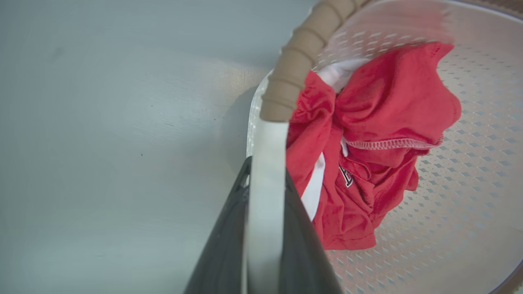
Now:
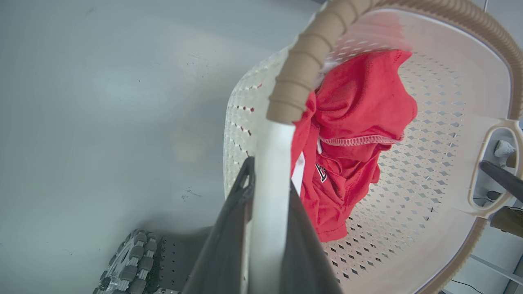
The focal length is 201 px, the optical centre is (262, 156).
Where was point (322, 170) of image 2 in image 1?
moved
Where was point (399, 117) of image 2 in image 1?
moved
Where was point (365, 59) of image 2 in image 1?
moved
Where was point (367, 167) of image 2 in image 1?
moved
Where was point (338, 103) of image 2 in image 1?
moved
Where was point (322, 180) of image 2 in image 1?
moved
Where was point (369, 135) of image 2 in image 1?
moved
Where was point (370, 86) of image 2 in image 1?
moved
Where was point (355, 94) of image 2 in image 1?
moved
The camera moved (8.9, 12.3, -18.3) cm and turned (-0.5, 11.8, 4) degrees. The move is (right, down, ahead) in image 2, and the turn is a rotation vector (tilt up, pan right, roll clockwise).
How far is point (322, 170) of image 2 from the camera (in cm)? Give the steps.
In image 1: it moved, so can't triangulate
Estimated depth ≈ 18.1 cm
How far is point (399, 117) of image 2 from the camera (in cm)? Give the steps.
In image 1: it moved, so can't triangulate
Estimated depth ≈ 14.6 cm
